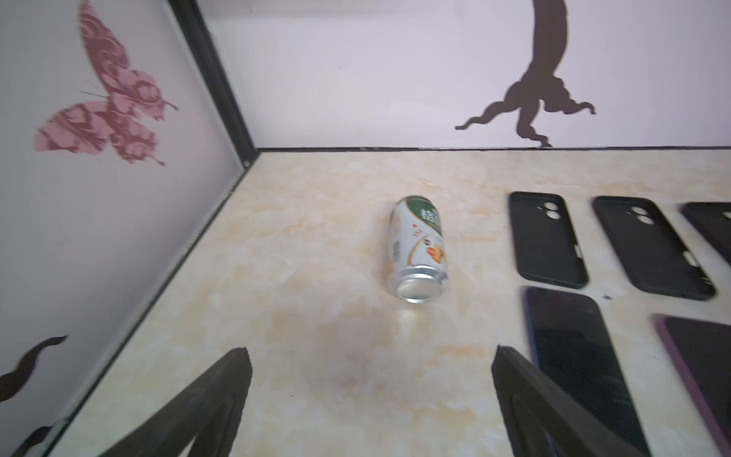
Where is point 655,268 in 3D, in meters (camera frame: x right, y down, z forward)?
(0.335, 0.056, 0.298)

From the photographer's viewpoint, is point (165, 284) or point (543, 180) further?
point (543, 180)

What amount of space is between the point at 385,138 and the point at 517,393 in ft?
1.695

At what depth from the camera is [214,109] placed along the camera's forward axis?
50.8 cm

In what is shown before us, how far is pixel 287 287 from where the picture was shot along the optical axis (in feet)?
1.055

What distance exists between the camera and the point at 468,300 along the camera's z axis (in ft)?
0.962

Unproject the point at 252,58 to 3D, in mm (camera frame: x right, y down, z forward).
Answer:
(-218, -277, 476)

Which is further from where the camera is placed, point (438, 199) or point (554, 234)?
point (438, 199)

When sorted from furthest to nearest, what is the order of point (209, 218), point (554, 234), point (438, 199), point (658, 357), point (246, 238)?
1. point (209, 218)
2. point (438, 199)
3. point (246, 238)
4. point (554, 234)
5. point (658, 357)

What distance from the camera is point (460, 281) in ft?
1.016

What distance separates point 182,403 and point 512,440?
0.320ft

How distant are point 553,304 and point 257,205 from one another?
0.433 metres

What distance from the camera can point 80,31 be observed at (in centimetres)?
29.8

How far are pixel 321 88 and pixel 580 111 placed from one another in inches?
19.56

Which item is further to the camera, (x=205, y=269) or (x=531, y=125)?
(x=531, y=125)

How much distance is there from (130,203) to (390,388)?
0.408 meters

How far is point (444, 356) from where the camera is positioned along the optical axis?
10.02 inches

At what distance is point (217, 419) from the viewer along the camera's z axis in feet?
0.252

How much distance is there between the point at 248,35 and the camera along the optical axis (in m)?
0.453

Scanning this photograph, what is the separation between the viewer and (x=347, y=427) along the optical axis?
8.73 inches

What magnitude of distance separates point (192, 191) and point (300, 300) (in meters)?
0.310

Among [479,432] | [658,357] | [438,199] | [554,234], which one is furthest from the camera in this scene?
[438,199]

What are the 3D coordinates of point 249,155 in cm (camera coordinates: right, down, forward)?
(-27.2, -13.2, 57.8)
